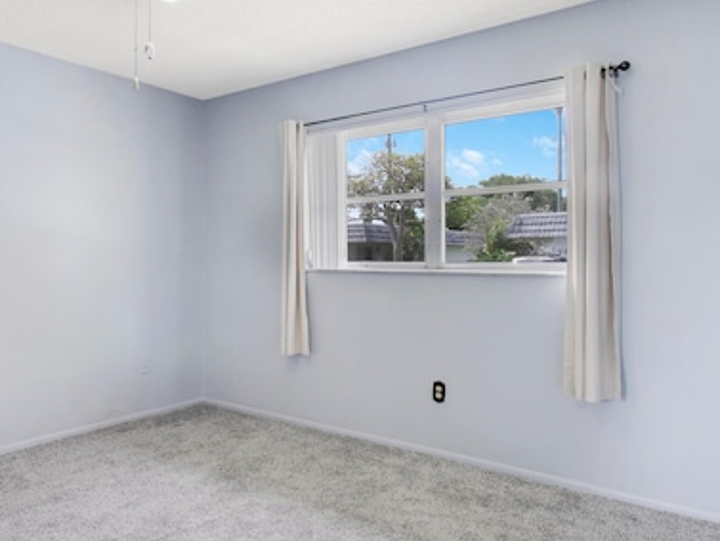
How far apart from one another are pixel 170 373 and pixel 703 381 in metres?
3.32

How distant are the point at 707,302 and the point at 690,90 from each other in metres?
0.95

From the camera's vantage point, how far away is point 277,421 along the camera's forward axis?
4.16 m

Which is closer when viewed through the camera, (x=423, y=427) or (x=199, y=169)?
(x=423, y=427)

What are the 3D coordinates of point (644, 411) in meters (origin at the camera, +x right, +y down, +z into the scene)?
(1.30, 0.65, 2.97)

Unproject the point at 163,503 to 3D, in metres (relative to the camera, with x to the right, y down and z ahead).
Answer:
(-0.95, 1.11, 2.72)

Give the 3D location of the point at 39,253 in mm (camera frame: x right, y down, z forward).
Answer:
(-2029, -108, 3440)

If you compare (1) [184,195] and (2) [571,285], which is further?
(1) [184,195]

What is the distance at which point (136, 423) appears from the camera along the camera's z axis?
3947mm

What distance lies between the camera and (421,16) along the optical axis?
3094 mm

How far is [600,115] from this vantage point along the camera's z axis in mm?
2944

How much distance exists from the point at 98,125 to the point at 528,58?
8.98ft

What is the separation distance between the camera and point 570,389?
10.1ft

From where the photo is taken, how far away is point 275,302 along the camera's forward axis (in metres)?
4.22

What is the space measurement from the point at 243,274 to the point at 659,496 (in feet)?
9.33

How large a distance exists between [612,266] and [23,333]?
10.8 ft

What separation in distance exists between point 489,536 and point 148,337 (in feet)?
8.83

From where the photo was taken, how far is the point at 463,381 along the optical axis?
3.46 metres

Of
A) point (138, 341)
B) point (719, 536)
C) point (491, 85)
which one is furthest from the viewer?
point (138, 341)

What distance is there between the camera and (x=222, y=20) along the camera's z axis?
2986 millimetres

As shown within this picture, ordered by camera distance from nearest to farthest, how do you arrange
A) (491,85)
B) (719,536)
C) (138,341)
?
(719,536), (491,85), (138,341)

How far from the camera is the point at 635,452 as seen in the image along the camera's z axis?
3001 mm

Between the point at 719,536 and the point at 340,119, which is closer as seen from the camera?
the point at 719,536
